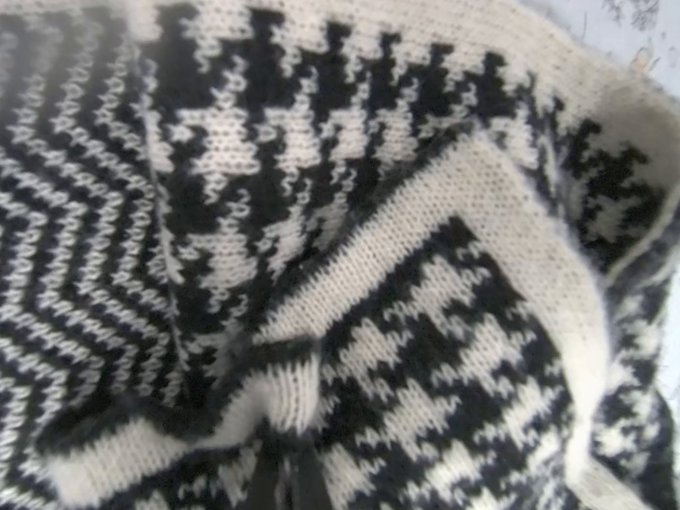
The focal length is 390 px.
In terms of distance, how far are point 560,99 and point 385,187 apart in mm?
77

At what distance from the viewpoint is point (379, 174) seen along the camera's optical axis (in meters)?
0.112

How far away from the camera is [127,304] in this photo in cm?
10.4

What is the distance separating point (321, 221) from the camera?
0.108m

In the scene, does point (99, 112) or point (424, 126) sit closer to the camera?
point (99, 112)

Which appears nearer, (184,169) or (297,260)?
(184,169)

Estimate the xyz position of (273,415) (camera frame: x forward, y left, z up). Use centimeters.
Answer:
(8.5, 1.5, -3.3)

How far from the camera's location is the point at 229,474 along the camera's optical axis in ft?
0.303

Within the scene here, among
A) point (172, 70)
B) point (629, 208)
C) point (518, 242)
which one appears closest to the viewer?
point (172, 70)

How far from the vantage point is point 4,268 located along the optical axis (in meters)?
0.087

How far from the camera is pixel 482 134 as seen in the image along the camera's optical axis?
10.5cm

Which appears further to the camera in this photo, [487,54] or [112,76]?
[487,54]

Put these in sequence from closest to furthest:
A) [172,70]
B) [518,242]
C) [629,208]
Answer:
[172,70] → [518,242] → [629,208]

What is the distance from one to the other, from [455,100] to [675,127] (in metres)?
0.071

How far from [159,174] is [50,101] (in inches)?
1.30

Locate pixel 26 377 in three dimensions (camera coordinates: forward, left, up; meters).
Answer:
(0.095, 0.085, -0.031)

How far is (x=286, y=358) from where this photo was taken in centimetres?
8.7

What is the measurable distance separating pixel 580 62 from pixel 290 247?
0.353ft

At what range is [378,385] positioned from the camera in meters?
0.094

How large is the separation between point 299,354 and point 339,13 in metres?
0.077

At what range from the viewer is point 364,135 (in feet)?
0.350

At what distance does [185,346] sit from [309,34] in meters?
0.081

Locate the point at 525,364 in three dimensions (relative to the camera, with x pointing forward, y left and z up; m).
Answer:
(0.100, -0.043, -0.024)
